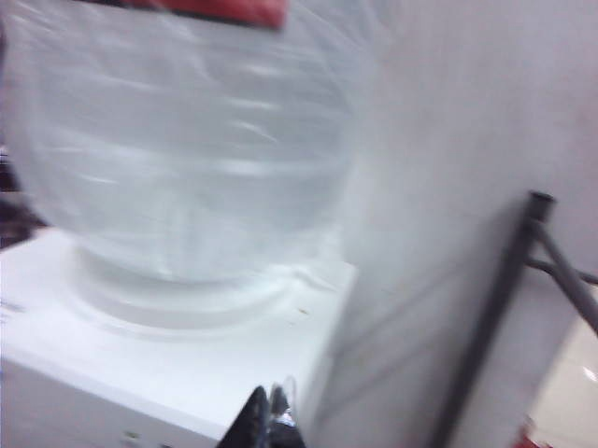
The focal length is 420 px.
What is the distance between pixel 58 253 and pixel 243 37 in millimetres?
282

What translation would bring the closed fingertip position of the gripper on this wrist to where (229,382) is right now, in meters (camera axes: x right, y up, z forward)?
(-0.040, -0.067, 0.183)

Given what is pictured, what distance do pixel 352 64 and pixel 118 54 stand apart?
13.0 centimetres

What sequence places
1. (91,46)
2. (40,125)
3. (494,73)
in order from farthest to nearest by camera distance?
(494,73) > (40,125) > (91,46)

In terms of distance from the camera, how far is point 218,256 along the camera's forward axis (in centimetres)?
29.1

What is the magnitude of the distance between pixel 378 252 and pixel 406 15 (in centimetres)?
25.1

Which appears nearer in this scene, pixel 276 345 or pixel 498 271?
pixel 276 345

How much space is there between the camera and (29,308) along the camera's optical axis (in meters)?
0.31

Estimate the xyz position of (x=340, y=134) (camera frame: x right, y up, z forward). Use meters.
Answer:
(0.024, 0.058, 0.282)

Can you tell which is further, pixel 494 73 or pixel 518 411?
pixel 518 411

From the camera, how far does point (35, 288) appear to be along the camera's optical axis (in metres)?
0.34

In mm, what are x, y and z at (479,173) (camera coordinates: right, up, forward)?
(181, 51, 439)

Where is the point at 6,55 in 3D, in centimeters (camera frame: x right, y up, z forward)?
(-16.9, 9.5, 24.0)

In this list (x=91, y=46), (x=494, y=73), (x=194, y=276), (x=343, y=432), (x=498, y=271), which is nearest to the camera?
(x=91, y=46)

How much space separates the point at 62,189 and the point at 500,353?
0.47 metres

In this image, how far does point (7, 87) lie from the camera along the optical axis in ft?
0.83

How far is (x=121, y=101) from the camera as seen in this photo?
8.99 inches

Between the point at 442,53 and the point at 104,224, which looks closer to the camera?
the point at 104,224

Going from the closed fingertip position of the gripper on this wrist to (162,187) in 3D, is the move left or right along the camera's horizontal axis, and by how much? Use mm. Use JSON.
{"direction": "left", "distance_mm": 74}

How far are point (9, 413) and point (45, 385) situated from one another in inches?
1.94

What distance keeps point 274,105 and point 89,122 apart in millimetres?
102

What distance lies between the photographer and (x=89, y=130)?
0.777 ft

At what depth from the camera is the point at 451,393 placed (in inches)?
19.65

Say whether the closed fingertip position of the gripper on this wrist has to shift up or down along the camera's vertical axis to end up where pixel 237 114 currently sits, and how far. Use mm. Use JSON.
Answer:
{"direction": "up", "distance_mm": 97}

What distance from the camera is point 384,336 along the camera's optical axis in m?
0.53

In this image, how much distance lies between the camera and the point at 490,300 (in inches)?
18.03

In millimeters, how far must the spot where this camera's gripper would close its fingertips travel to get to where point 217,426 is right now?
177
